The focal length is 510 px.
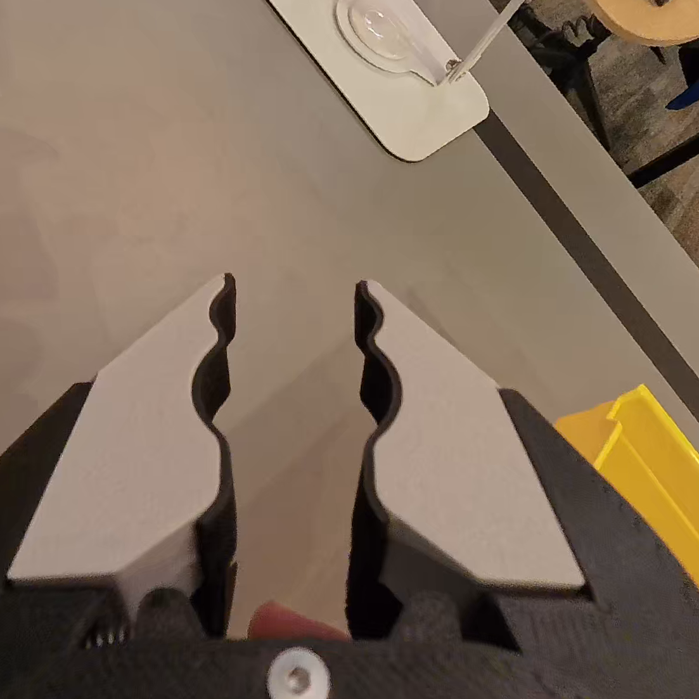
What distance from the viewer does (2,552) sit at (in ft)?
0.202

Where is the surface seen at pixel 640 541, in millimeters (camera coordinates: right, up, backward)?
(38, -25, -73)

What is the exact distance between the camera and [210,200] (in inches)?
12.11

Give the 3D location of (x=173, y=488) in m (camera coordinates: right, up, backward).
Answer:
(-0.026, -0.020, -0.072)

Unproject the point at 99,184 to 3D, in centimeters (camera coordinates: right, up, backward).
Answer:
(-14.3, 9.5, -27.2)

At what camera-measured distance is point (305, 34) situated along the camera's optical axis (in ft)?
1.303

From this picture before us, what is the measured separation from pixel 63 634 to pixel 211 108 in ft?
1.127

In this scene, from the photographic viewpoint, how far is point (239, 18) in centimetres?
37.1

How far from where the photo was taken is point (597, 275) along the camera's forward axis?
50.7 centimetres

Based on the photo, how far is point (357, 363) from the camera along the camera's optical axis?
1.080 ft

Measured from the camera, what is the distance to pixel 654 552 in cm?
7.2

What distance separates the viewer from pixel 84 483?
0.233ft

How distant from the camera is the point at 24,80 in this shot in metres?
0.266
